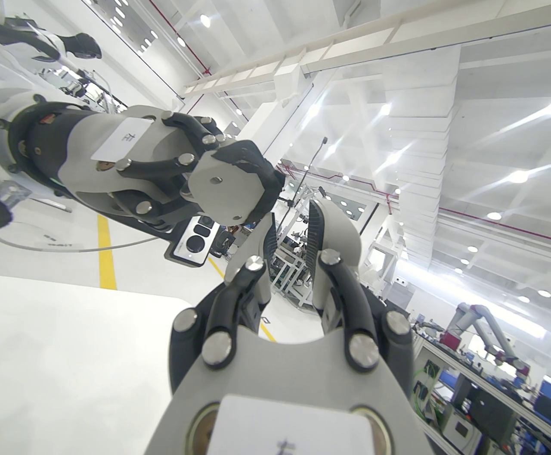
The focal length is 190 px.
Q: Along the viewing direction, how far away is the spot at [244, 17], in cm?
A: approx. 419.6 centimeters
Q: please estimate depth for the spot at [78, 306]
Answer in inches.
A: approx. 14.3 inches
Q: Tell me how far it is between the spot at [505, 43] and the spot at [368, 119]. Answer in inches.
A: approx. 79.0 inches
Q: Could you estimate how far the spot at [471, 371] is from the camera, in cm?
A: approx. 218.0 centimeters
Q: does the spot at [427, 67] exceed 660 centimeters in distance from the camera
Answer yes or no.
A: no
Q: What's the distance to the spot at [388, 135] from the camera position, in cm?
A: approx. 409.6 centimeters
